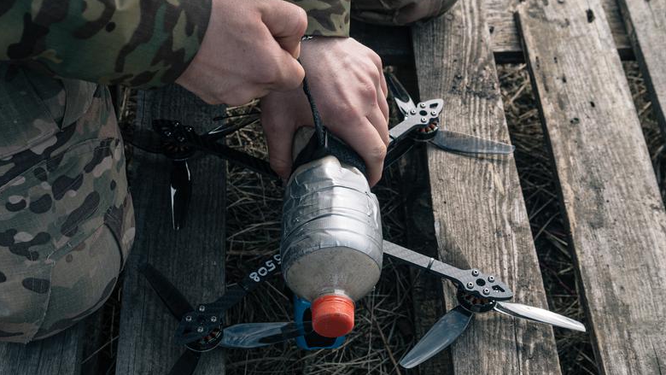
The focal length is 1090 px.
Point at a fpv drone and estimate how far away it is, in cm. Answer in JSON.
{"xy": [250, 336], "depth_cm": 103.6}
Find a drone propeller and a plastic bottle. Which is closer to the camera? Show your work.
Drone propeller: at (464, 319), depth: about 104.5 cm
Plastic bottle: at (330, 241), depth: about 90.9 cm
Depths: 90.9 < 104.5
Answer: plastic bottle
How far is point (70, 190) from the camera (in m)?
0.980
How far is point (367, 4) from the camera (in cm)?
122.3
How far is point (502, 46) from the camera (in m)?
1.282
